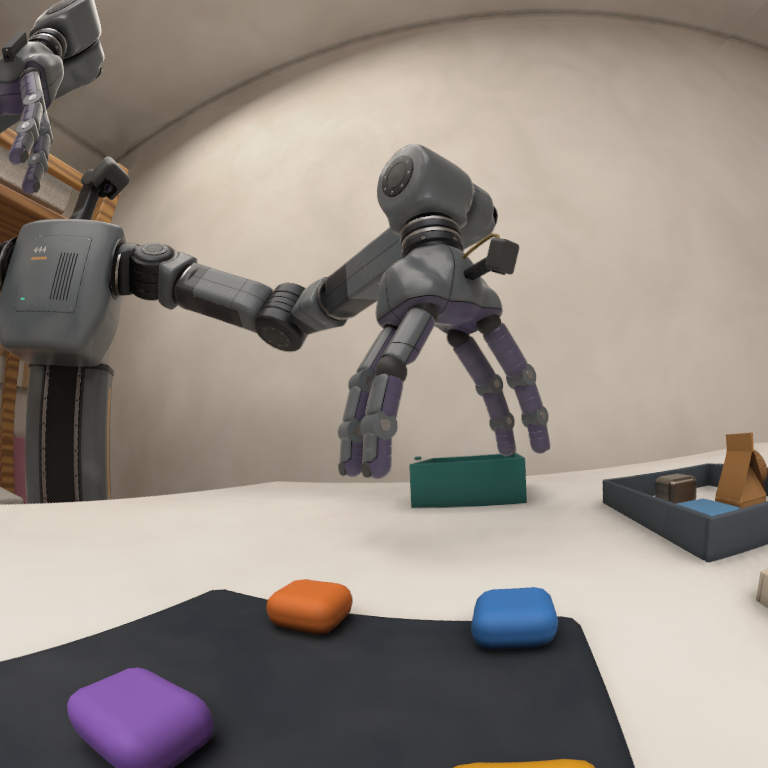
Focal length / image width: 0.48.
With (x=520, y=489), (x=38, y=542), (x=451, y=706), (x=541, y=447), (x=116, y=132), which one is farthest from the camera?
(x=116, y=132)

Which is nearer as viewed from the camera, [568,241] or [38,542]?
[38,542]

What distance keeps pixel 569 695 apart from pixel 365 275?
507 mm

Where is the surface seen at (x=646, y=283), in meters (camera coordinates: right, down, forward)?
(0.695, -0.266, 0.791)

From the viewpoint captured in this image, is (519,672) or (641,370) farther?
(641,370)

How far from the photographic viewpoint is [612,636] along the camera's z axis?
0.309ft

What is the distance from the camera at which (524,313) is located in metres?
0.882

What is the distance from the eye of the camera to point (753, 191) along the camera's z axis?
683mm

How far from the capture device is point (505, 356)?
321mm

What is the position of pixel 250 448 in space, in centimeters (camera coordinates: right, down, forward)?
(-39.9, 19.3, 105.3)

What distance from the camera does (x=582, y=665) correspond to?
0.079 metres

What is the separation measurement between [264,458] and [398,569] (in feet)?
2.969

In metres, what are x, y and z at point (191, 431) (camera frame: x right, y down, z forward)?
(-0.649, 0.160, 1.134)

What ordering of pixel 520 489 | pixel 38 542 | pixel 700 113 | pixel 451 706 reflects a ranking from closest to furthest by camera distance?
pixel 451 706 → pixel 38 542 → pixel 520 489 → pixel 700 113

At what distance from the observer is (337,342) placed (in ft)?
3.343

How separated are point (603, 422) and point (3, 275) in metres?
1.434

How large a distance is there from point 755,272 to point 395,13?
5.878ft

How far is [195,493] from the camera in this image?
0.571 m

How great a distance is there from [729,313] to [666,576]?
1.039 m

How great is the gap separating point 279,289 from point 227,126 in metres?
1.398

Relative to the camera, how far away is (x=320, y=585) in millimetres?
136

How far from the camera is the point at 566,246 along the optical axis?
2.856 ft

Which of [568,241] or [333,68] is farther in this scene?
[333,68]
